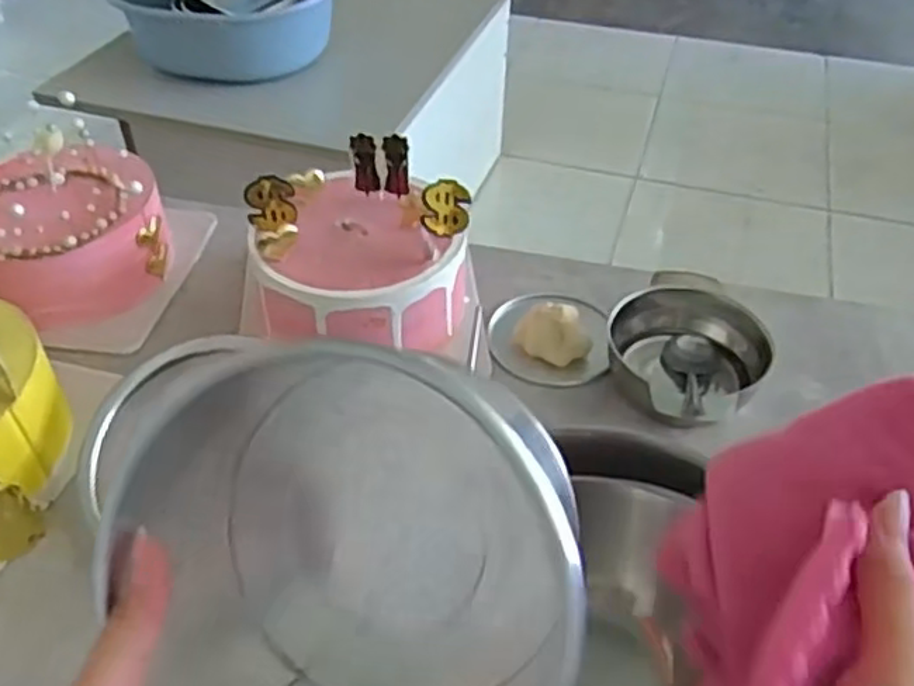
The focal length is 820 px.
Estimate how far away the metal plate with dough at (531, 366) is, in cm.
69.4
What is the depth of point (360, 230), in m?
0.620
